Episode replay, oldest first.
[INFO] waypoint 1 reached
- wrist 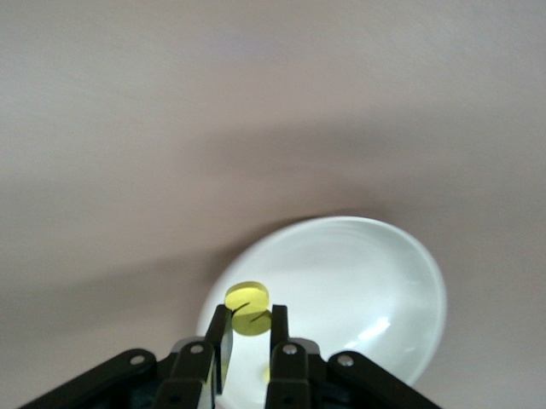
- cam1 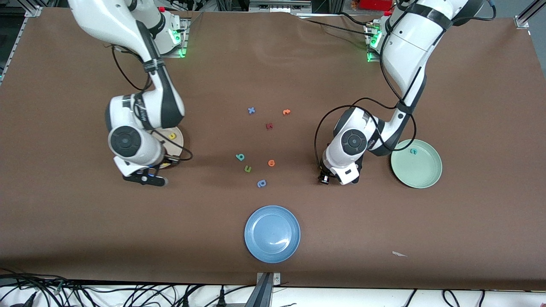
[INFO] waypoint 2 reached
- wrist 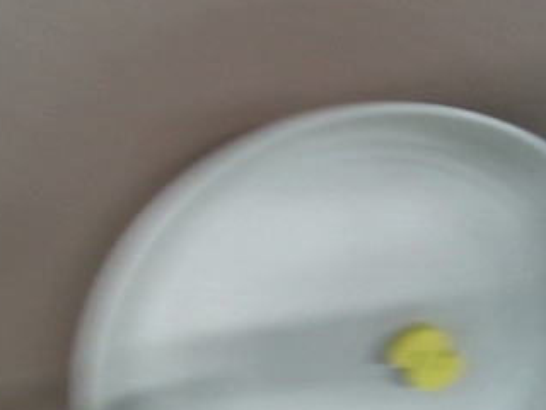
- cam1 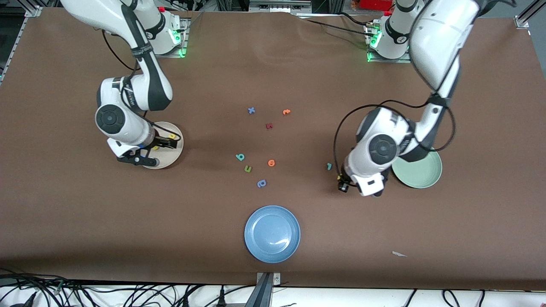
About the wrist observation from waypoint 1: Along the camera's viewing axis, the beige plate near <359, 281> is 27.2 cm out.
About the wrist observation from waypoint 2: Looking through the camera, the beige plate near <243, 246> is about 22.3 cm away.
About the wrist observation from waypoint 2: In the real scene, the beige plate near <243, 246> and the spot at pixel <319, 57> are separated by 6.8 cm, point to point.
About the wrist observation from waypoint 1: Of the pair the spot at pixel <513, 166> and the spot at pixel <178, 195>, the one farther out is the spot at pixel <513, 166>.
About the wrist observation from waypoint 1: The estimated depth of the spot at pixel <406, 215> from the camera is 26.9 cm.
